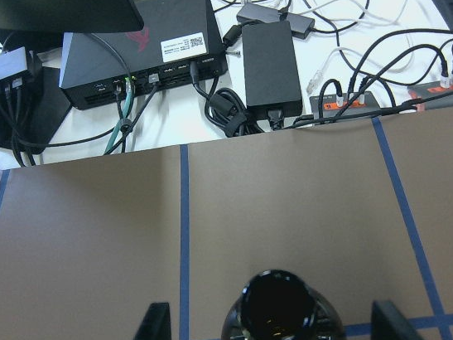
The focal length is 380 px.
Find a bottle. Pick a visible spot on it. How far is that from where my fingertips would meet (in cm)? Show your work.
Where the fingertips would meet: pixel (268, 314), depth ≈ 16.0 cm
Bottle: pixel (281, 329), depth ≈ 13.5 cm
Ahead = object depth − fingertip depth = 13.5 − 16.0 = -2.5 cm
Right of the fingertips ≈ 0.3 cm
Down from the fingertips ≈ -0.4 cm
Total distance = √(ahead² + right² + down²) = √((-2.5)² + 0.3² + (-0.4)²) = 2.5 cm
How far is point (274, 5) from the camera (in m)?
0.726
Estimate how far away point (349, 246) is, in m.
0.396
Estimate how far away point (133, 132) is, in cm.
60.8
